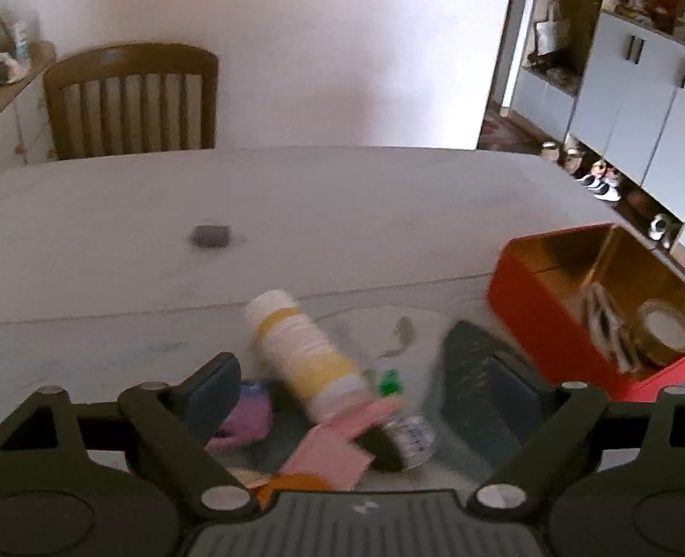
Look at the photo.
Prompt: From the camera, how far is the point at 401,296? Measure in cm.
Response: 43.2 cm

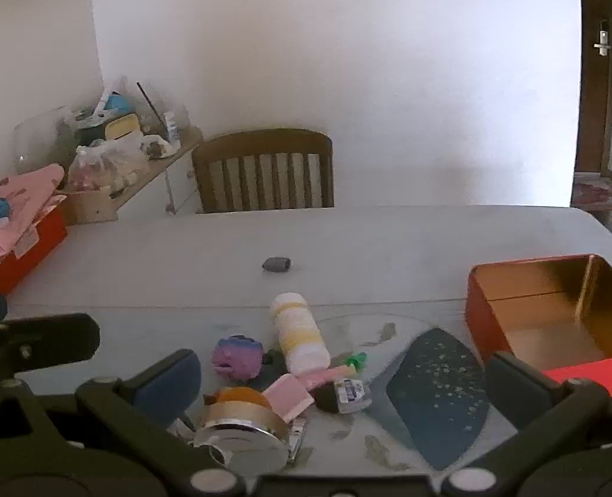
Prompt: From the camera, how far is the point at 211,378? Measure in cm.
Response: 45.2 cm

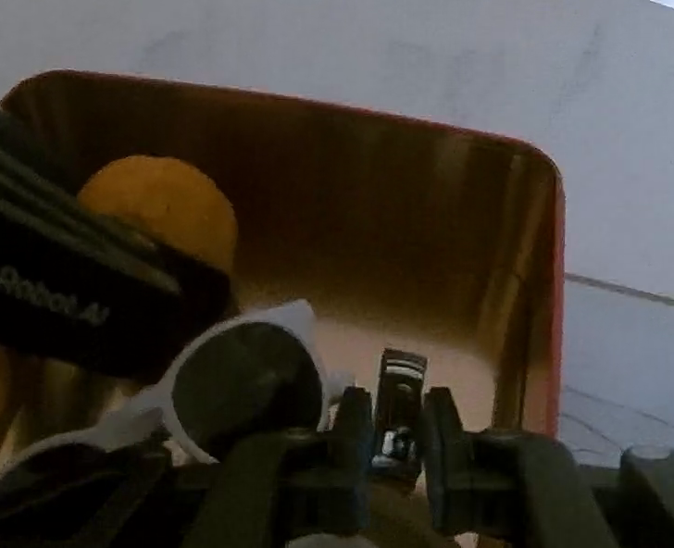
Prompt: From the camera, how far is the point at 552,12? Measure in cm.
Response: 38.6 cm

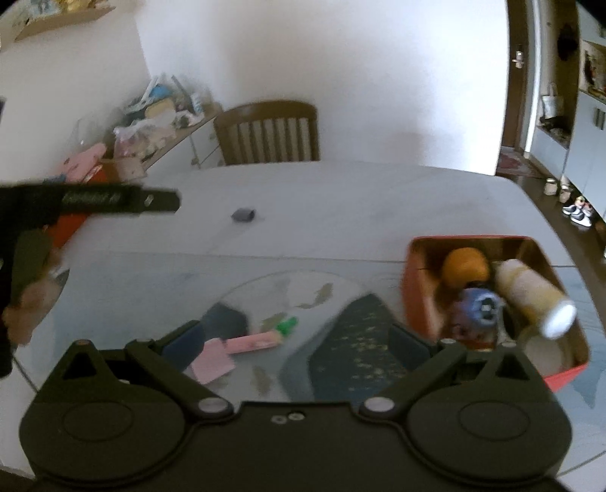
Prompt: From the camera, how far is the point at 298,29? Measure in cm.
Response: 84.0 cm

